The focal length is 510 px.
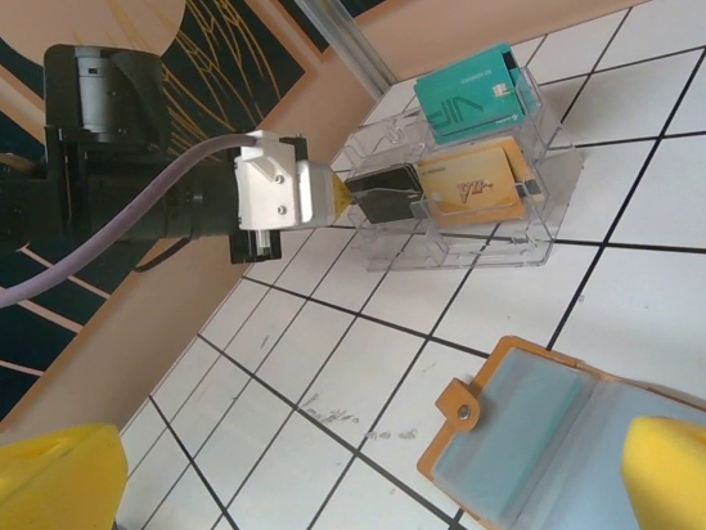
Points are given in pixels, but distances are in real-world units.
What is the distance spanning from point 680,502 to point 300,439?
36.7 cm

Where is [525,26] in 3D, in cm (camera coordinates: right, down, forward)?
(21.3, -29.5, 61.9)

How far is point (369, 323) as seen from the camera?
17.88 inches

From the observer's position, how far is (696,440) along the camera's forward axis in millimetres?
77

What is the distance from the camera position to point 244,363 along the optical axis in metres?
0.56

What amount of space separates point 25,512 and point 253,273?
0.65m

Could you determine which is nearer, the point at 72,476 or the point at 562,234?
the point at 72,476

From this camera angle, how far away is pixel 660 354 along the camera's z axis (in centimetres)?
26.3

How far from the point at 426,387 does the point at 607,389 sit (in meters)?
0.13

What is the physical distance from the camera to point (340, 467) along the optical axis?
0.37 m

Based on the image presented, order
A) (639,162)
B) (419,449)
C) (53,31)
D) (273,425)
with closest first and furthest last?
1. (419,449)
2. (639,162)
3. (273,425)
4. (53,31)

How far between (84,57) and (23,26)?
0.42m

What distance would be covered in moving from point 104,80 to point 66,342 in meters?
0.47

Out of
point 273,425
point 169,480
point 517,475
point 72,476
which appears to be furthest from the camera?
point 169,480

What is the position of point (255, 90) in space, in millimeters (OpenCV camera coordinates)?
(-149, -267, 776)

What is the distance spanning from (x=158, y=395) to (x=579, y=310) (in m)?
0.54

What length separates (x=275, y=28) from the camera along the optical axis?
0.78m

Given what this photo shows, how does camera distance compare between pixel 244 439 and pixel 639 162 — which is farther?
pixel 244 439

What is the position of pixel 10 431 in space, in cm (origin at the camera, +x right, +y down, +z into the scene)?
(-43.5, 21.2, 64.8)

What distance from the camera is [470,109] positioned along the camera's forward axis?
39.0 centimetres

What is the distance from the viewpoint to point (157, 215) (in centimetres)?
34.3

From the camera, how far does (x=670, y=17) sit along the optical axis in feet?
1.46

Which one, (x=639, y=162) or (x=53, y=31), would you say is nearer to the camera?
(x=639, y=162)
